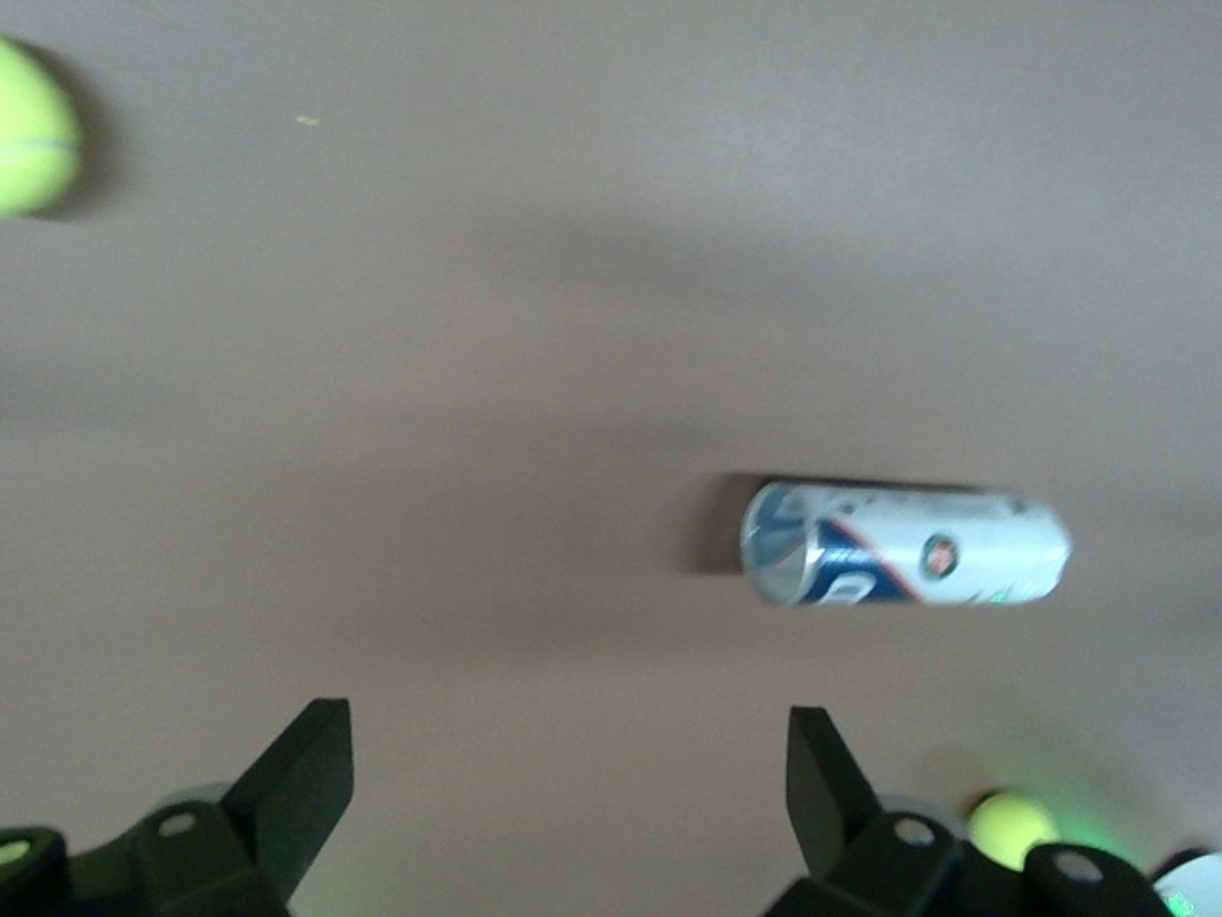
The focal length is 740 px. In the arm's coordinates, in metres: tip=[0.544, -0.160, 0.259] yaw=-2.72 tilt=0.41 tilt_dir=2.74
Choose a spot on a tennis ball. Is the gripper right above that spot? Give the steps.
Tennis ball: at (41, 134)
Where the gripper would land: (456, 404)
Gap right in the picture ≈ -0.146 m
Gap up in the picture ≈ 0.134 m
Picture right, in the arm's axes = (cos(yaw), sin(yaw)) = (cos(-2.72), sin(-2.72)) = (-0.912, -0.409)
Picture up, in the arm's axes = (-sin(yaw), cos(yaw)) = (0.409, -0.912)
Move = gap right * picture right + gap up * picture up = -0.146 * (-0.912, -0.409) + 0.134 * (0.409, -0.912) = (0.188, -0.062) m
Target = tip + move = (0.544, -0.160) + (0.188, -0.062) = (0.732, -0.222) m
Distance to move = sqrt(0.188^2 + (-0.062)^2) = 0.198 m
Lined up (within 0.02 m)? 0.198 >= 0.02, so no
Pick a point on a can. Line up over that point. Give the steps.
Can: at (821, 543)
Where the gripper would land: (456, 404)
Gap right in the picture ≈ 0.196 m
Gap up in the picture ≈ -0.086 m
Picture right, in the arm's axes = (cos(yaw), sin(yaw)) = (cos(-2.72), sin(-2.72)) = (-0.912, -0.409)
Picture up, in the arm's axes = (-sin(yaw), cos(yaw)) = (0.409, -0.912)
Move = gap right * picture right + gap up * picture up = 0.196 * (-0.912, -0.409) + (-0.086) * (0.409, -0.912) = (-0.214, -0.002) m
Target = tip + move = (0.544, -0.160) + (-0.214, -0.002) = (0.330, -0.162) m
Distance to move = sqrt((-0.214)^2 + (-0.002)^2) = 0.214 m
Already lined up (within 0.02 m)? 0.214 >= 0.02, so no
